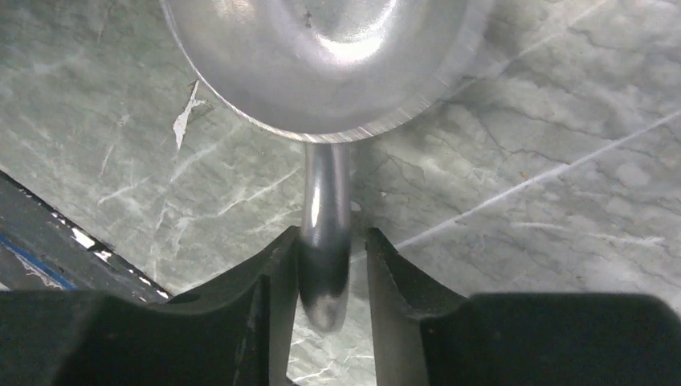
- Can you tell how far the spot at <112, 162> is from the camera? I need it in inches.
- 7.4in, roughly.
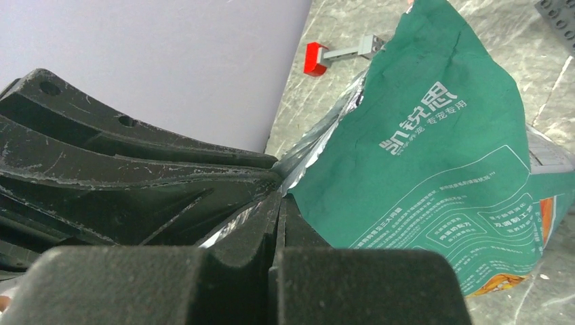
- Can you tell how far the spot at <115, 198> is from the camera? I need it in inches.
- 5.3in, roughly.
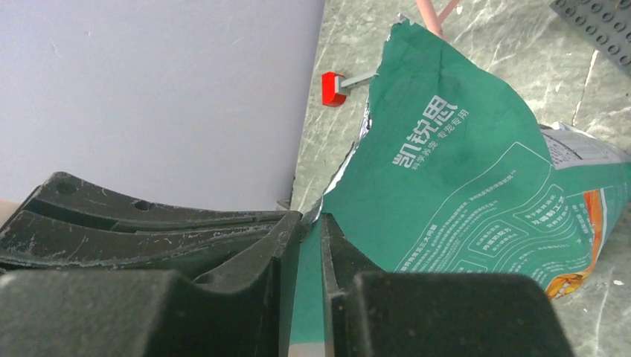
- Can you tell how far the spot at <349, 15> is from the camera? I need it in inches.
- 25.5in, roughly.
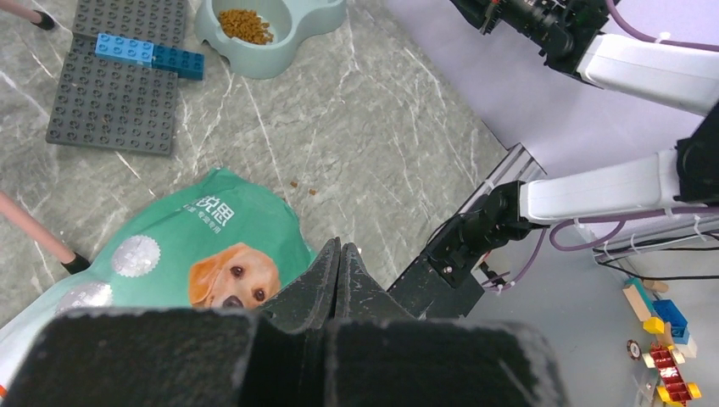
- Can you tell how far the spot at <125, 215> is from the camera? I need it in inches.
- 17.4in, roughly.
